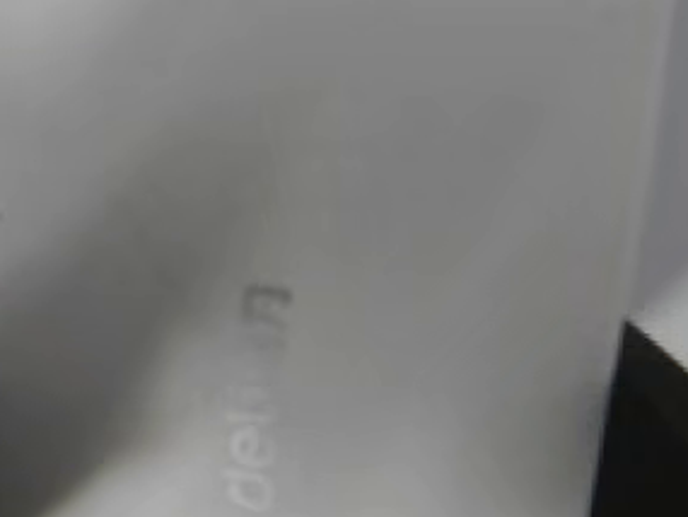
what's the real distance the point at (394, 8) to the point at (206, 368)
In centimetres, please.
3.4 cm
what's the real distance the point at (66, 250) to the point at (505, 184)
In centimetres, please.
3.6 cm
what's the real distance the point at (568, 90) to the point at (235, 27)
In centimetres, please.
2.7 cm
